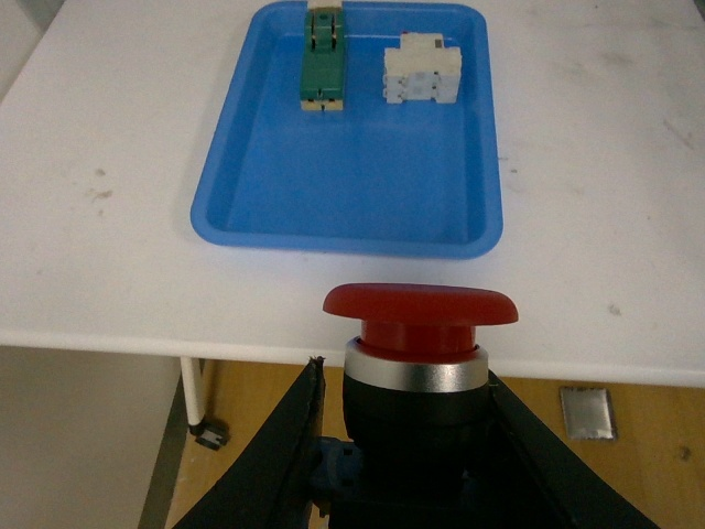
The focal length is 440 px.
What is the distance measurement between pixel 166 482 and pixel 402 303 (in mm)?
1110

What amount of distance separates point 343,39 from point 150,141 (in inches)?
9.28

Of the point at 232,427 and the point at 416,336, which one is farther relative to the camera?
the point at 232,427

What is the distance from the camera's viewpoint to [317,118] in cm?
47.0

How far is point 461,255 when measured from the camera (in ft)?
1.17

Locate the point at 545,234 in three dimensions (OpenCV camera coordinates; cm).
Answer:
(17.3, -3.3, 39.2)

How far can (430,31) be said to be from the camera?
1.675ft

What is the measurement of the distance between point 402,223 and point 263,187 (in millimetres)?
141

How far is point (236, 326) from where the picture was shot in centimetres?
36.6

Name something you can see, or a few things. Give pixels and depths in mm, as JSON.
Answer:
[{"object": "button", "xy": [419, 331], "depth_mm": 80}]

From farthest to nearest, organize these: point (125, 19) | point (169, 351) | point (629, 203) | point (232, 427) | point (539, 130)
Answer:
point (232, 427) → point (125, 19) → point (539, 130) → point (629, 203) → point (169, 351)

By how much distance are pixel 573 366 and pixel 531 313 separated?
0.05 metres

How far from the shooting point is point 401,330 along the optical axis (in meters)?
0.08

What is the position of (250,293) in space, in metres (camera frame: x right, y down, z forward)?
(-0.087, 0.020, 0.379)

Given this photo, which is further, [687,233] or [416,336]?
[687,233]

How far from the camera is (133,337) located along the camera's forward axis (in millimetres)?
366

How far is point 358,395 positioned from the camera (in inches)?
3.29

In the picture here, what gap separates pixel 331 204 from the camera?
0.42 metres
